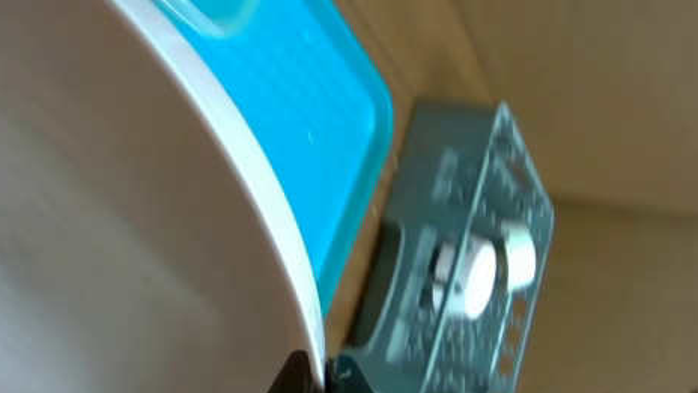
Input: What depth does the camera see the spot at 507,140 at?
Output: 63.2 cm.
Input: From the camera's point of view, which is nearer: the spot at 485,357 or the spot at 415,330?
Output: The spot at 415,330.
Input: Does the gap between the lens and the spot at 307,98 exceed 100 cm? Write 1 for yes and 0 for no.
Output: 0
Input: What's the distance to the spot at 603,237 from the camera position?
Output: 115.2 cm.
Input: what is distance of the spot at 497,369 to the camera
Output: 84.4 cm.
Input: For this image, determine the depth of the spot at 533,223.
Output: 86.2 cm.
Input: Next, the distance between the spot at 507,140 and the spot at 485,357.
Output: 39.2 cm.
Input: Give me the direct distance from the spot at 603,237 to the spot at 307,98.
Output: 97.3 cm.
